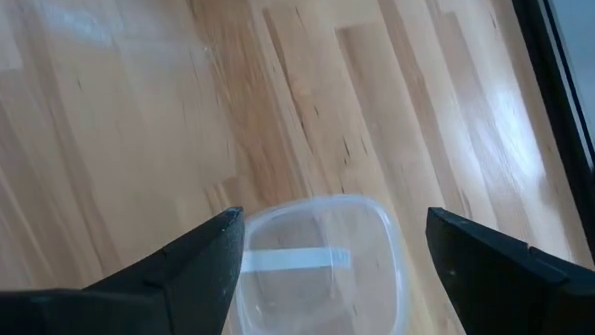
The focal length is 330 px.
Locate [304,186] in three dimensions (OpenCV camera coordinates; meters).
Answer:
(0.005, 0.012, 0.208)

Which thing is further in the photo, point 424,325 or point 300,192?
point 424,325

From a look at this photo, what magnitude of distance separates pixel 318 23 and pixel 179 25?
0.09 meters

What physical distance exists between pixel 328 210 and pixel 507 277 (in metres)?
0.15

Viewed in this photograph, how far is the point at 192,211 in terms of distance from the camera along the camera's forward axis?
186mm

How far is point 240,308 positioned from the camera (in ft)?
0.62

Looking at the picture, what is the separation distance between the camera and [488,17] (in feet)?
0.89

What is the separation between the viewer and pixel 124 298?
4.9 cm

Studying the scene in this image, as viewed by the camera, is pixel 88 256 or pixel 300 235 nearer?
pixel 88 256

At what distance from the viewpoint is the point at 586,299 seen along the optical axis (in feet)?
0.17

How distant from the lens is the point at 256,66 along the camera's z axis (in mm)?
204

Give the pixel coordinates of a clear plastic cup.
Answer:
(319, 268)

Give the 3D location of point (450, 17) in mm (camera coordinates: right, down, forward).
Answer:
(125, -122, 258)

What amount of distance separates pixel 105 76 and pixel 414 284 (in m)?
0.23

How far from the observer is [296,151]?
8.20 inches

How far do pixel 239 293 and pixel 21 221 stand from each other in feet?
0.38

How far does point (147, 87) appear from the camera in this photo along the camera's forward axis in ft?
0.60

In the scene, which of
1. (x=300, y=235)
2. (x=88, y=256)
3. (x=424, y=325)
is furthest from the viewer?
(x=424, y=325)
